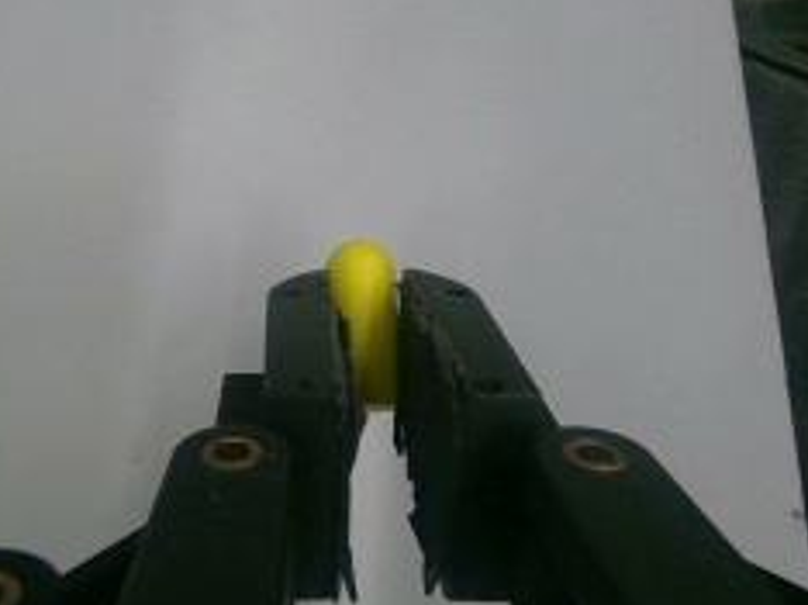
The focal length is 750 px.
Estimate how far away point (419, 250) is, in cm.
16.1
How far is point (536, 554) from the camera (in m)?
0.07
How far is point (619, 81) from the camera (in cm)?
17.2
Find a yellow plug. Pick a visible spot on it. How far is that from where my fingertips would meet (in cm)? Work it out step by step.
Where the fingertips would meet: at (364, 337), depth ~ 11.4 cm
Yellow plug: at (364, 274), depth ~ 8.9 cm
Forward = object depth - fingertip depth = 8.9 - 11.4 = -2.5 cm
Right of the fingertips ~ -0.2 cm
Down from the fingertips ~ -0.9 cm
Total distance = sqrt(forward**2 + right**2 + down**2) = sqrt((-2.5)**2 + (-0.2)**2 + (-0.9)**2) = 2.7 cm
